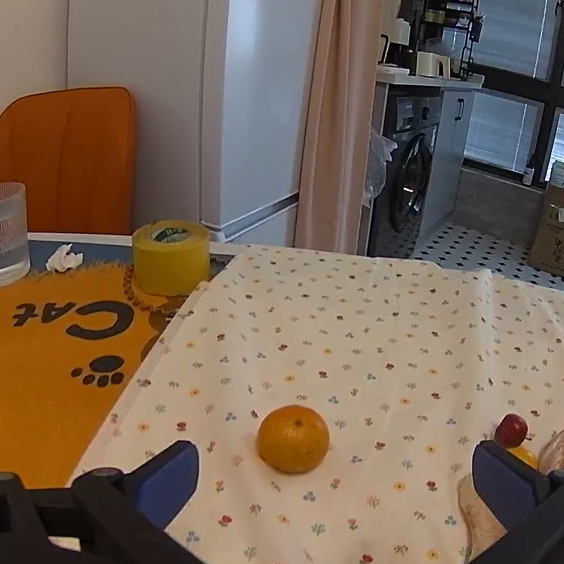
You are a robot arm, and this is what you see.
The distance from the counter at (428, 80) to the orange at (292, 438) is 177.4 cm.
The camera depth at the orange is 27.1 cm.
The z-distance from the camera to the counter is 164.6 cm.
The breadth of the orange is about 4.4 cm.
